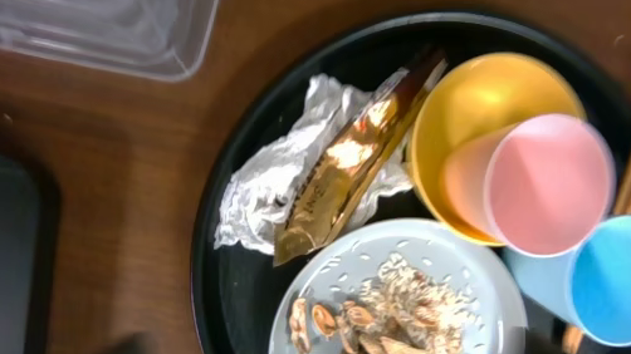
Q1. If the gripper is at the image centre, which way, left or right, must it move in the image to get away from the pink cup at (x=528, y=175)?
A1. left

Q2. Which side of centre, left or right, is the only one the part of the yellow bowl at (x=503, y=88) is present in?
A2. right

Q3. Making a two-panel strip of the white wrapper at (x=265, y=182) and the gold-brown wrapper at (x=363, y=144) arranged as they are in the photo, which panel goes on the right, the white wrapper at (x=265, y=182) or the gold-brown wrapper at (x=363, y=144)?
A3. the gold-brown wrapper

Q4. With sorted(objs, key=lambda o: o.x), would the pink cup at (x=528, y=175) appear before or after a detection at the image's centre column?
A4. after

